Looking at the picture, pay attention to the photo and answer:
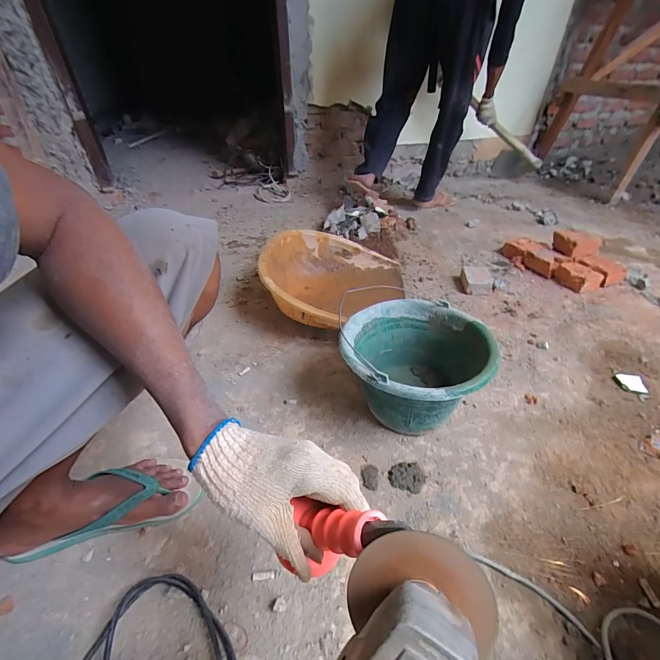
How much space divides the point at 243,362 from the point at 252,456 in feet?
1.719

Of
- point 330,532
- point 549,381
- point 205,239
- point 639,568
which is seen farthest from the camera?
point 549,381

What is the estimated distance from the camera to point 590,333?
83.7 cm

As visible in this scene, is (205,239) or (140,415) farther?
(140,415)

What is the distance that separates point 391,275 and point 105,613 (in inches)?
36.80

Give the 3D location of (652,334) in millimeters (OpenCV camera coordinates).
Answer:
(778, 13, 825)

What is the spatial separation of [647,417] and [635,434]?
58mm

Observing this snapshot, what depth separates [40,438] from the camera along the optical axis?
313 millimetres

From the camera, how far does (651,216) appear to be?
4.320 ft

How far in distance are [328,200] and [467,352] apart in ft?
3.617

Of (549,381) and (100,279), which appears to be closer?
(100,279)

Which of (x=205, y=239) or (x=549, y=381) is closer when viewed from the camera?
(x=205, y=239)

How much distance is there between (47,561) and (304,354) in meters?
0.544

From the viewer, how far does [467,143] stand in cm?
158.6

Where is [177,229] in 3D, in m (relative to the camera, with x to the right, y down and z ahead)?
(-0.161, -0.106, 0.373)

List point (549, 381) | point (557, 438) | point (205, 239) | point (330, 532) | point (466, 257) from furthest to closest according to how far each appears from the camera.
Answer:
point (466, 257) → point (549, 381) → point (557, 438) → point (205, 239) → point (330, 532)

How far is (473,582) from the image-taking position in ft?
0.680

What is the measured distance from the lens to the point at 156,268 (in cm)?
36.0

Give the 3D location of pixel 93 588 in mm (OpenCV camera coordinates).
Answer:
(-313, 342, 450)

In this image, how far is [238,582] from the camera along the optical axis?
462mm

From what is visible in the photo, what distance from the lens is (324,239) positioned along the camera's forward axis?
1.015 meters

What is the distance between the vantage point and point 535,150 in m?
1.594

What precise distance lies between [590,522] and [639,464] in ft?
0.552
